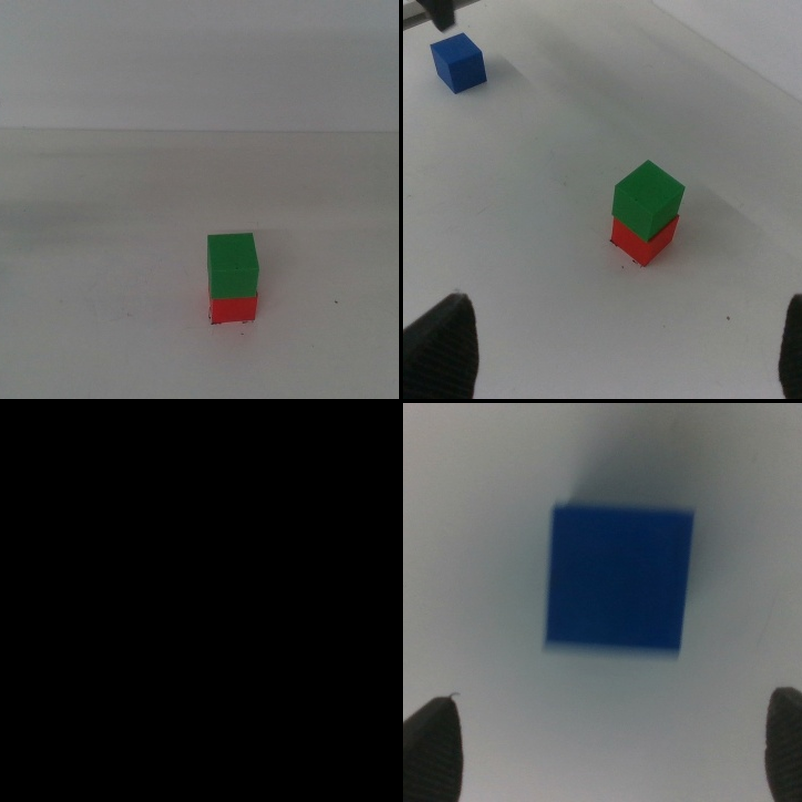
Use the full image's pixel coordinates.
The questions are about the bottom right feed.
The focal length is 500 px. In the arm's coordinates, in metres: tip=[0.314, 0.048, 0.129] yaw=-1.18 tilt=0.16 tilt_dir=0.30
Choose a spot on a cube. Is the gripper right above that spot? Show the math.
Cube: pixel (619, 579)
Going straight down, the gripper lands at: (604, 657)
Offset right in the image ≈ 0.006 m
Offset up in the image ≈ 0.028 m
Image right, in the arm's axes = (cos(yaw), sin(yaw)) = (cos(-1.18), sin(-1.18)) = (0.381, -0.925)
Image up, in the arm's axes = (-sin(yaw), cos(yaw)) = (0.925, 0.381)
Move = offset right × image right + offset up × image up = 0.006 × (0.381, -0.925) + 0.028 × (0.925, 0.381) = (0.028, 0.005) m
New position = tip + move = (0.314, 0.048) + (0.028, 0.005) = (0.342, 0.053) m
Length of the move = √(0.028² + 0.005²) = 0.028 m
Lined up (within 0.02 m)? 0.028 ≥ 0.02, so no
